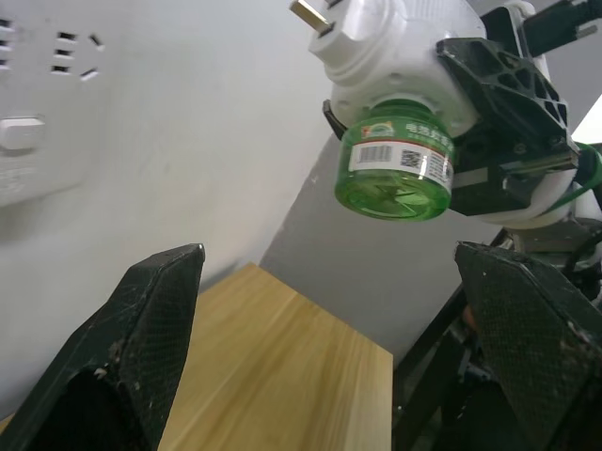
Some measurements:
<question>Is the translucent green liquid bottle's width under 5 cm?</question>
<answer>yes</answer>
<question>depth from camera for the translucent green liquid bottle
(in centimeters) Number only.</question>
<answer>12</answer>
